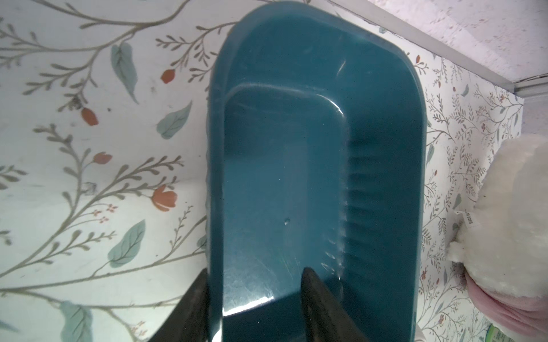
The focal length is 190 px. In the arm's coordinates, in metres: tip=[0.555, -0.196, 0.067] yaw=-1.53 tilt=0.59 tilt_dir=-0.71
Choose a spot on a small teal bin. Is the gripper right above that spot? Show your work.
Small teal bin: at (316, 120)
Going straight down, the gripper lands at: (232, 239)
Error right in the picture ≈ 0.077 m
Error up in the picture ≈ 0.088 m
Picture right, in the arm's axes = (cos(yaw), sin(yaw)) = (cos(-1.53), sin(-1.53)) = (0.041, -0.999)
Picture up, in the arm's axes = (-sin(yaw), cos(yaw)) = (0.999, 0.041)
Move = error right · picture right + error up · picture up = 0.077 · (0.041, -0.999) + 0.088 · (0.999, 0.041) = (0.091, -0.073) m
Goal = tip + move = (0.555, -0.196) + (0.091, -0.073) = (0.646, -0.269) m
Length of the move = √(0.091² + (-0.073)²) = 0.117 m
Lined up (within 0.02 m)? 0.117 ≥ 0.02, so no
